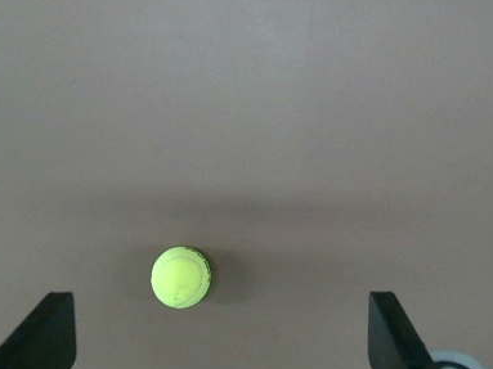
How far away from the viewer does the tennis ball sit?

54.7 cm

